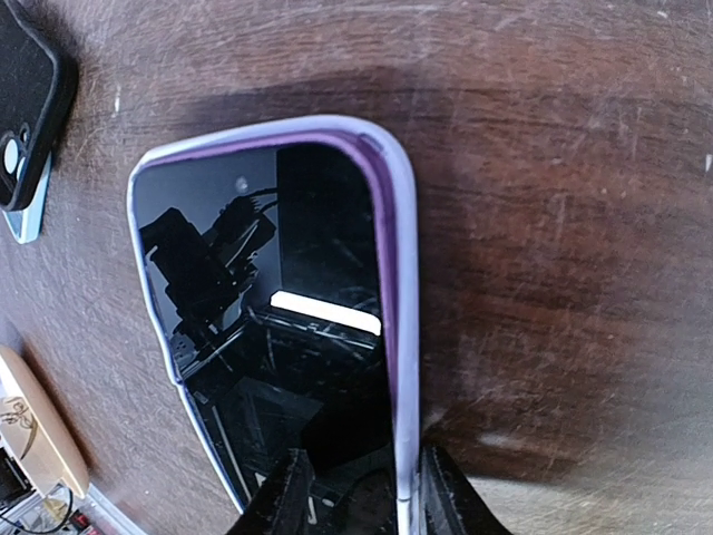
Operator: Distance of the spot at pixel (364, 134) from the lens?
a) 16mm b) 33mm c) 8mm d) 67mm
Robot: d
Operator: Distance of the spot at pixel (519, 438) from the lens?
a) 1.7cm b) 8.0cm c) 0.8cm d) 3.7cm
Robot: b
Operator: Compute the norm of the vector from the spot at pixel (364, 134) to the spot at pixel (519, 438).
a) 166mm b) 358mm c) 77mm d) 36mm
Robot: c
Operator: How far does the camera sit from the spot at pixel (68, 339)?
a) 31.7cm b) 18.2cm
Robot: b
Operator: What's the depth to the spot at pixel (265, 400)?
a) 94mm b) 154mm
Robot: a
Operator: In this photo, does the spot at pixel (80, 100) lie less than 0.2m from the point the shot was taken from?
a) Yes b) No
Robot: a
